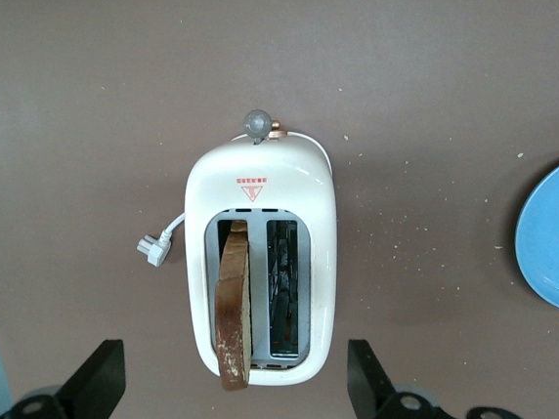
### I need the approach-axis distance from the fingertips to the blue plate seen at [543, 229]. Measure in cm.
27.0 cm more.

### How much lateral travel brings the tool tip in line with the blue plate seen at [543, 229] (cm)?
33.5 cm to the right, more or less.

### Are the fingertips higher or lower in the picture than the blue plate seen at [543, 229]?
The fingertips are lower in the picture.

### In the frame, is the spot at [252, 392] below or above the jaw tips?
The spot at [252, 392] appears below the jaw tips in the frame.

